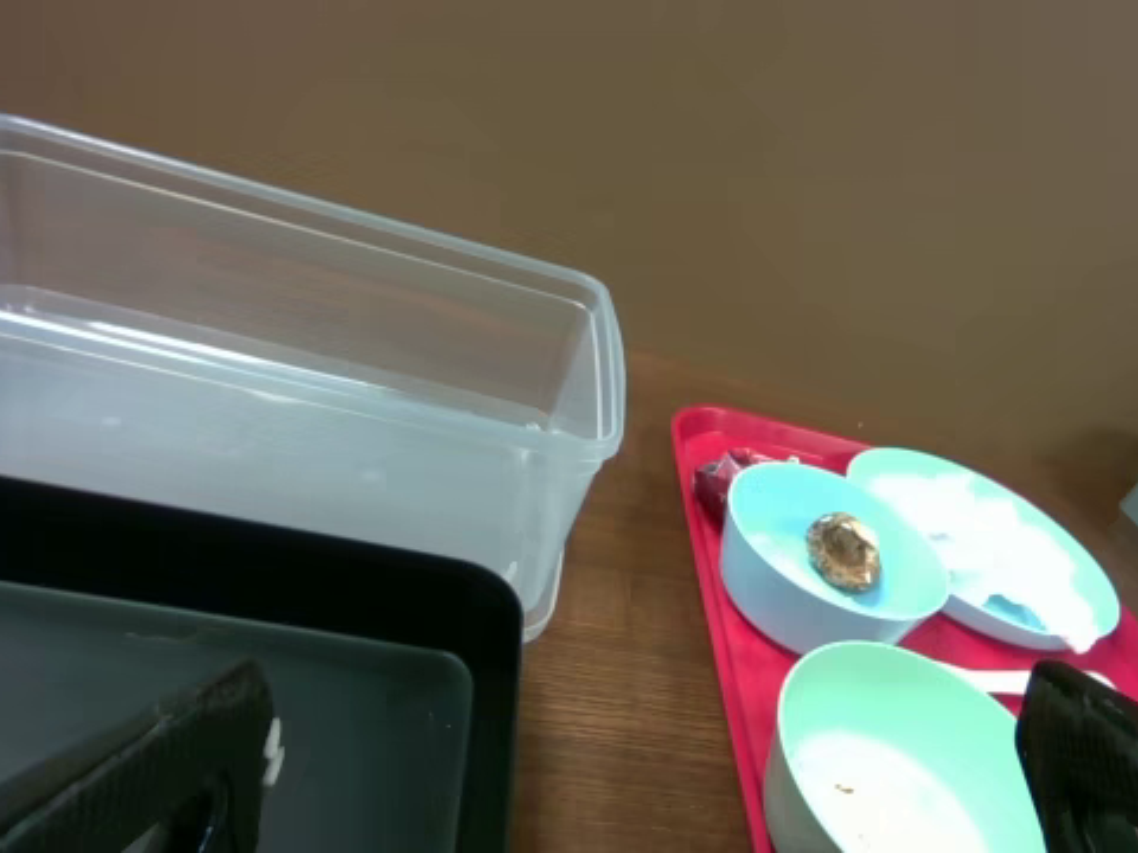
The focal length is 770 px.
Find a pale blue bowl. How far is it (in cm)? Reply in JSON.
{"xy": [802, 612], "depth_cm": 35.0}
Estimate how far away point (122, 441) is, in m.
0.264
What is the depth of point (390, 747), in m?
0.267
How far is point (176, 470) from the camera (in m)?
0.271
